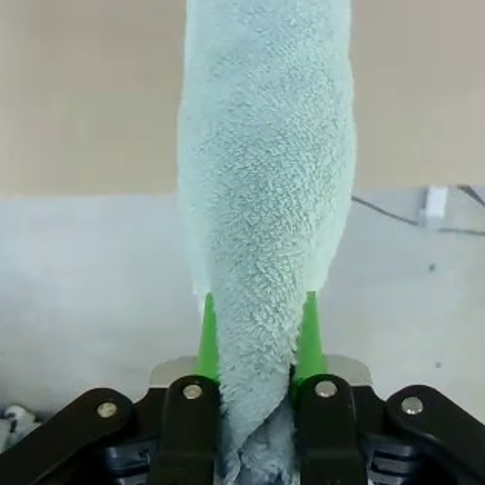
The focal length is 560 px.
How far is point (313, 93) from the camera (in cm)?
14.2
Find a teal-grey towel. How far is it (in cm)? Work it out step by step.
Position in the image: (267, 110)
Edge pixels: (179, 183), (351, 183)
Apparent span = 351 - 179 = 172 px
Physical span ≈ 4.6 cm
Distance from the camera = focal length × physical span / apparent span = 560 × 4.6 / 172 = 15.0 cm
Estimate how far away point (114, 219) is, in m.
1.502
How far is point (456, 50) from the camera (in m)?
0.447
